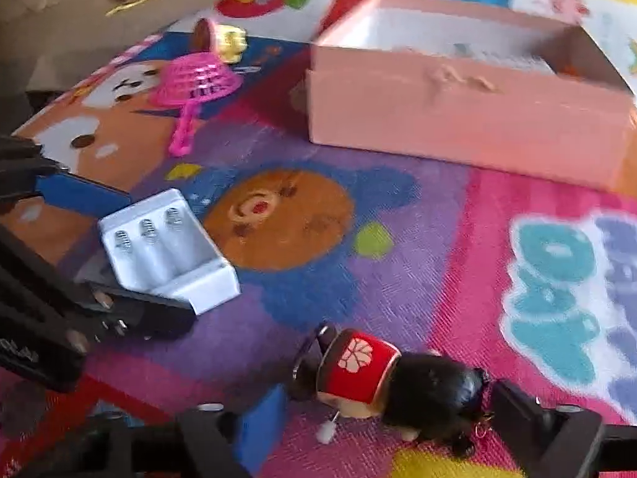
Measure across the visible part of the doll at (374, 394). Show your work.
Physical size ≈ 6.2 cm
Edges: (292, 375), (485, 421)
Apparent size = √((485 − 292)² + (421 − 375)²) = 198 px
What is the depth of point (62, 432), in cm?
13.9
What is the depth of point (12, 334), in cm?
10.1
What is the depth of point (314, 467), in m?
0.146
